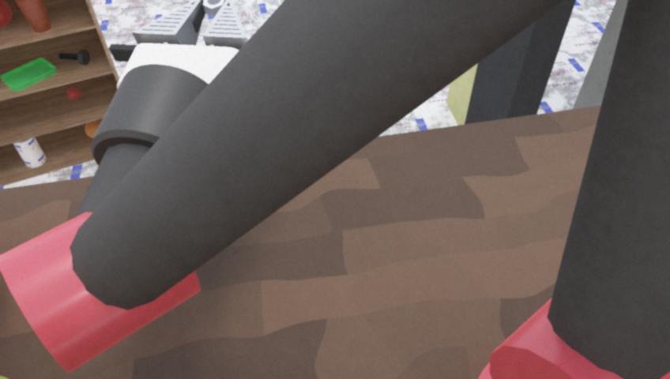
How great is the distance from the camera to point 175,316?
39.8 cm

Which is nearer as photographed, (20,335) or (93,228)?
(93,228)

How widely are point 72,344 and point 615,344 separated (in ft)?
0.789

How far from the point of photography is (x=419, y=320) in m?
0.393

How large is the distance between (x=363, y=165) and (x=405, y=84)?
1.156ft

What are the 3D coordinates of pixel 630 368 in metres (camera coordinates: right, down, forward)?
(0.118, 0.072, 0.213)

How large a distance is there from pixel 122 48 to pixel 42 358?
0.228m

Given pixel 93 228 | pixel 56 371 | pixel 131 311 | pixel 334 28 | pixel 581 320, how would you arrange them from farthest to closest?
pixel 56 371
pixel 131 311
pixel 93 228
pixel 581 320
pixel 334 28

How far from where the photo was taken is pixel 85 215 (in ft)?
0.917

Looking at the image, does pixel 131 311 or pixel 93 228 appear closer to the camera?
pixel 93 228

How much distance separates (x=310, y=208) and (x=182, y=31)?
0.179 meters

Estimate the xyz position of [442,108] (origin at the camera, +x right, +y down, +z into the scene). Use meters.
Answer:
(0.413, -0.310, 2.041)

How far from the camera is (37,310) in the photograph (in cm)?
24.5

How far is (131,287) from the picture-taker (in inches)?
9.62

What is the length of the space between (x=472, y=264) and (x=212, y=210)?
0.922 ft

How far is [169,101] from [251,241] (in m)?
0.164

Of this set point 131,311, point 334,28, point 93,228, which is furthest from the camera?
point 131,311

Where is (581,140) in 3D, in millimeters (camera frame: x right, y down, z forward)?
(242, -48, 522)

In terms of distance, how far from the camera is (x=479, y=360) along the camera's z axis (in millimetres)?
372

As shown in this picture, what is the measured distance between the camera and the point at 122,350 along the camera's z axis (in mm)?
380

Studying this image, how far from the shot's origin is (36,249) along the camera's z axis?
26.0 cm

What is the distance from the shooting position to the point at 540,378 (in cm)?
23.6

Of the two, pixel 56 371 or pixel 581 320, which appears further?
pixel 56 371
